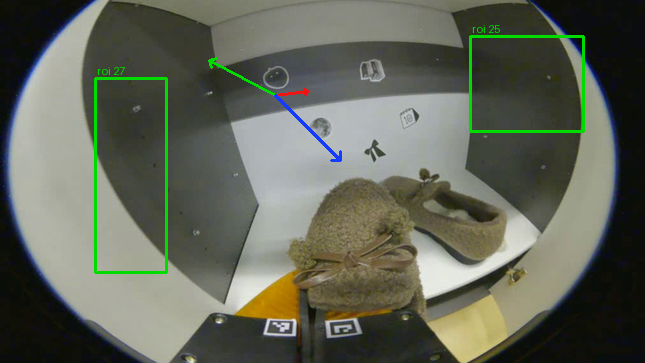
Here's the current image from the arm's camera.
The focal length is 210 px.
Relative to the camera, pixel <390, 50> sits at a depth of 326 millimeters.
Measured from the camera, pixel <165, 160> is 170 millimeters away.
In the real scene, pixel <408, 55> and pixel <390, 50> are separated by 45 millimeters, point to point.
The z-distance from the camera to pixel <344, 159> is 441 millimeters.
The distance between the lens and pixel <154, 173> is 150 millimeters.
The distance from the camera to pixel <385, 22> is 289 millimeters.
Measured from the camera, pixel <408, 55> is 331 millimeters away.
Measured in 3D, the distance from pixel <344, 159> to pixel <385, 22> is 370 millimeters.
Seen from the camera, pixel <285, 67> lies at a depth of 334 millimeters.
